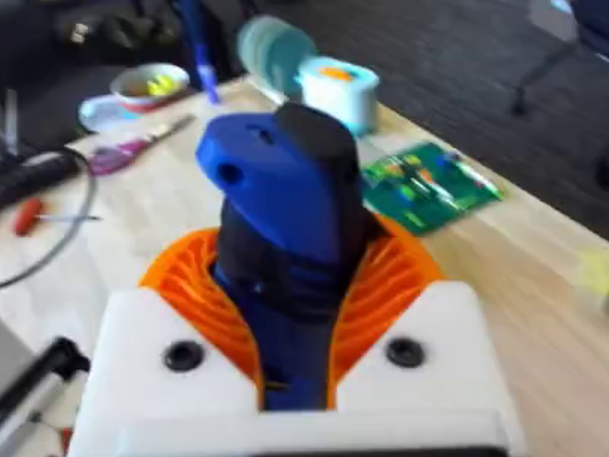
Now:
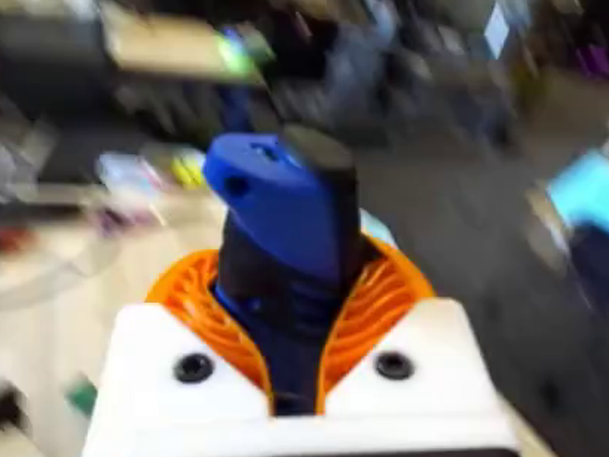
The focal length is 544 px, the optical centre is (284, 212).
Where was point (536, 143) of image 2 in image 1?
out of view
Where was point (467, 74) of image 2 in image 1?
out of view
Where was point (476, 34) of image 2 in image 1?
out of view
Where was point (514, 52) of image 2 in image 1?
out of view
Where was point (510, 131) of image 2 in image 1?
out of view
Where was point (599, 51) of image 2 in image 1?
out of view
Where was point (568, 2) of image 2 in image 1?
out of view
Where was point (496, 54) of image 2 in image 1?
out of view
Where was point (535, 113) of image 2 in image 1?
out of view
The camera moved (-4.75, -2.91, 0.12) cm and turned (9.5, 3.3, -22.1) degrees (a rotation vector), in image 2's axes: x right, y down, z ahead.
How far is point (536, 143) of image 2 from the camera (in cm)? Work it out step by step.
In image 1: out of view, so can't triangulate
Depth by eye ≈ 438.5 cm
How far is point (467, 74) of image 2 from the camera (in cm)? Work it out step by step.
In image 1: out of view, so can't triangulate
Depth by eye ≈ 407.0 cm
